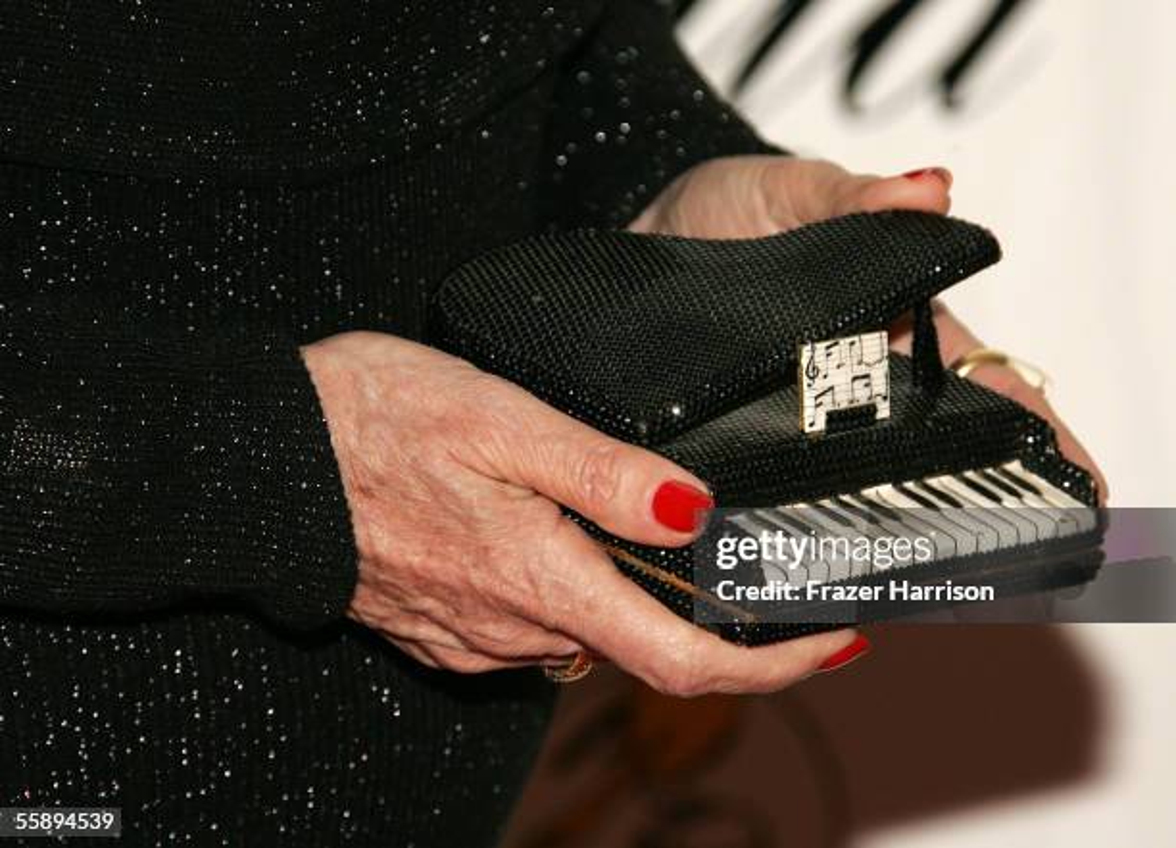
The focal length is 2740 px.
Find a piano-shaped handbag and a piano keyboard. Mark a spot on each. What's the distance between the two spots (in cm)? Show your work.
Piano-shaped handbag: pixel (788, 402), depth ~ 67.7 cm
Piano keyboard: pixel (923, 516), depth ~ 66.1 cm
Gap in the image plane ~ 4.2 cm
Depth gap = 67.7 - 66.1 = 1.6 cm
Distance = sqrt(gap in the image plane**2 + depth gap**2) = sqrt(4.2**2 + 1.6**2) = 4.5 cm
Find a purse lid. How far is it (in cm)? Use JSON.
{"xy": [688, 312], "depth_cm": 67.2}
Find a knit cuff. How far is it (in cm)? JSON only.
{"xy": [279, 493], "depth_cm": 64.2}
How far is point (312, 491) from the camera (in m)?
0.643
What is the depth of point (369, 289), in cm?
71.9
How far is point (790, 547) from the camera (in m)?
0.635
